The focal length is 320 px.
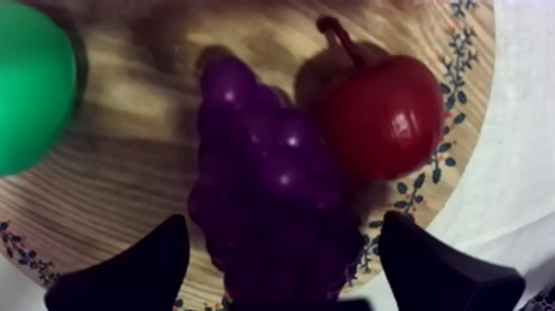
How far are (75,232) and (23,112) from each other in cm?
10.1

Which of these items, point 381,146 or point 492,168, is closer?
point 381,146

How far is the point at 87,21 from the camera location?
0.11m

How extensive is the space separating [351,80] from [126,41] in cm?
9.4

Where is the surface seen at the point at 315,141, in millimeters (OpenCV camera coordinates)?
(13, -5, 107)

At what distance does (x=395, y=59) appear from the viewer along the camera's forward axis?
0.336 feet

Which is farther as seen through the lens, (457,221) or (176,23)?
(457,221)

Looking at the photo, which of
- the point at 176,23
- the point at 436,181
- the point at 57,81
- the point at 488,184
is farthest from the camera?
the point at 488,184

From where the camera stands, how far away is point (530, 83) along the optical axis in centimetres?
15.2

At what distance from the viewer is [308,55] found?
13.2cm

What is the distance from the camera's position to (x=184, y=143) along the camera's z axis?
14.2cm

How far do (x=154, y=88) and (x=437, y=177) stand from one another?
14.7cm

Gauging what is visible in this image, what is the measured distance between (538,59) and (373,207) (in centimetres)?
14.6

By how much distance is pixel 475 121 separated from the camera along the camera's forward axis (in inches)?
5.69

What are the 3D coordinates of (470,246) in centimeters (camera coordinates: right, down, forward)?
(14.3, 6.5, 19.9)

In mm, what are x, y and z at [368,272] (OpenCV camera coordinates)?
(54, 68, 175)

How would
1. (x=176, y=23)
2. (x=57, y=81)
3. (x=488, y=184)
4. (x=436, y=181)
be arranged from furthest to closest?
(x=488, y=184) → (x=436, y=181) → (x=176, y=23) → (x=57, y=81)

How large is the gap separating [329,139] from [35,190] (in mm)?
158

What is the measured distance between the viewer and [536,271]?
0.799 feet

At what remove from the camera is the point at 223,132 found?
0.10 m

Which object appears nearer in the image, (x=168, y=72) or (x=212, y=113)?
(x=212, y=113)

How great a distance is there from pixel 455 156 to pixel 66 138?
0.20 metres

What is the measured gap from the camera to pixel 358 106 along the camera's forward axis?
0.327ft
